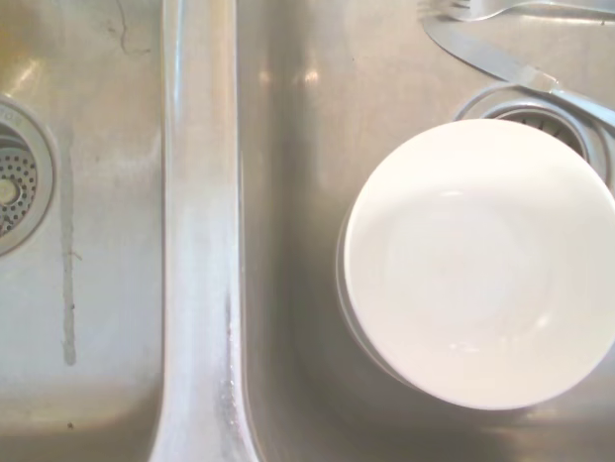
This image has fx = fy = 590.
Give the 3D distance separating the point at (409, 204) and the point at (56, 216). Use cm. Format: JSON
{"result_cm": 23.5}

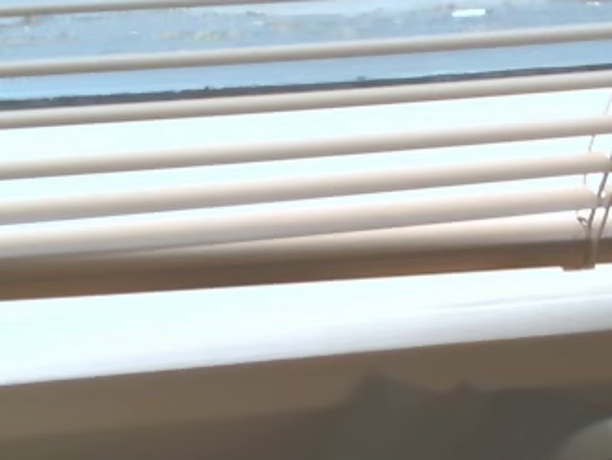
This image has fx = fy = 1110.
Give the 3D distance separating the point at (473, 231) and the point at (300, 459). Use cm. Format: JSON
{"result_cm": 13.5}

